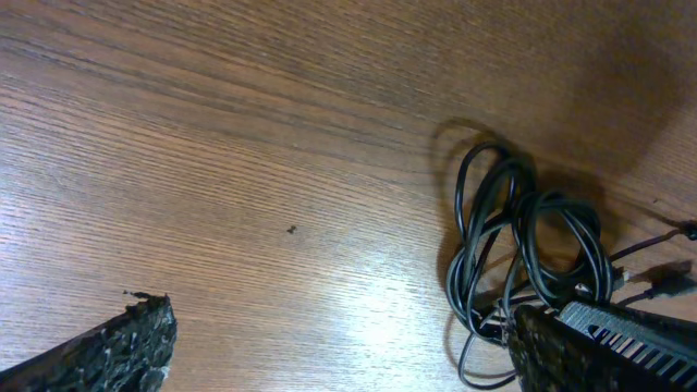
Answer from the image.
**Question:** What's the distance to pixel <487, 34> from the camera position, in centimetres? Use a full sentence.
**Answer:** Along the camera's viewing axis, pixel <487, 34> is 15.8 centimetres out.

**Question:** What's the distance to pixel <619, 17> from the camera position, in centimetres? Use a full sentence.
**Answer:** Along the camera's viewing axis, pixel <619, 17> is 16.9 centimetres out.

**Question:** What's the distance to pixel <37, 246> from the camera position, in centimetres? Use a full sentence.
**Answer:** Along the camera's viewing axis, pixel <37, 246> is 15.3 centimetres out.

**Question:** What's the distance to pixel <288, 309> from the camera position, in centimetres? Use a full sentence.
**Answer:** Along the camera's viewing axis, pixel <288, 309> is 19.7 centimetres out.

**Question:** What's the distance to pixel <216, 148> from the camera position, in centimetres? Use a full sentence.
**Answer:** Along the camera's viewing axis, pixel <216, 148> is 15.2 centimetres out.

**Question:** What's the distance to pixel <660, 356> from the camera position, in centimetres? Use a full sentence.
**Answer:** Along the camera's viewing axis, pixel <660, 356> is 17.3 centimetres out.

